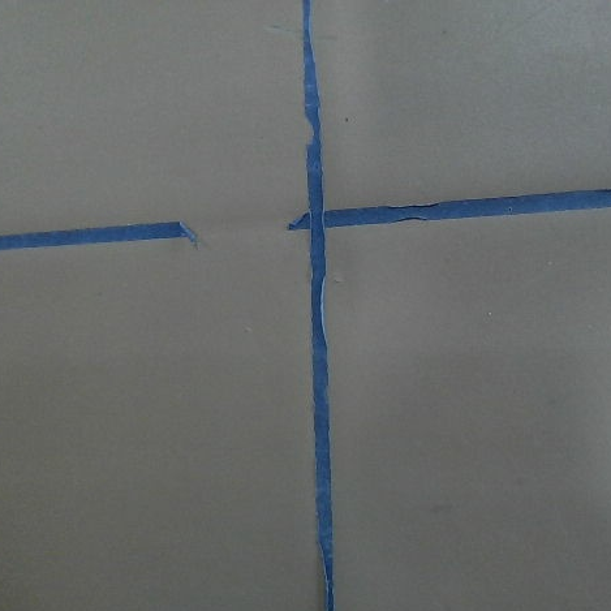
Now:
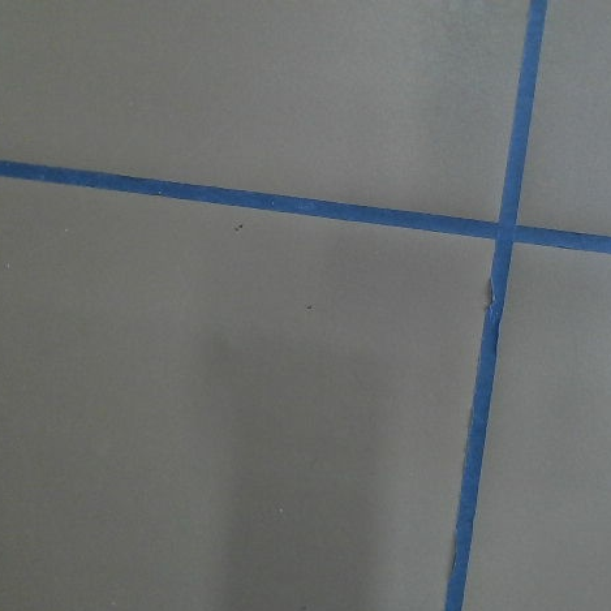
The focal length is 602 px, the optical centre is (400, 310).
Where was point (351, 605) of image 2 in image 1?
out of view
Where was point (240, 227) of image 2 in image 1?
out of view
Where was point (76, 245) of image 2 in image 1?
[561, 278]
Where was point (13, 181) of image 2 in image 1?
[472, 222]
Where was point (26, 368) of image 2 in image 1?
[531, 422]
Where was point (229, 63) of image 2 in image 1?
out of view
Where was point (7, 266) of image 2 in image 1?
[485, 315]
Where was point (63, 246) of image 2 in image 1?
[546, 282]
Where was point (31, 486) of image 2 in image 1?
[564, 550]
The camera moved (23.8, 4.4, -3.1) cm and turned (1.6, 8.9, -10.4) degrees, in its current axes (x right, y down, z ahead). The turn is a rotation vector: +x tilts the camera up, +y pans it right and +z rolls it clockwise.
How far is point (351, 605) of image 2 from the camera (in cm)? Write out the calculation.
Same point in image 1: out of view, so can't triangulate
Depth by eye ≈ 35.1 cm
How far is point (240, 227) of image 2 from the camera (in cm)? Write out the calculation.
Same point in image 1: out of view, so can't triangulate
Depth by eye ≈ 36.6 cm
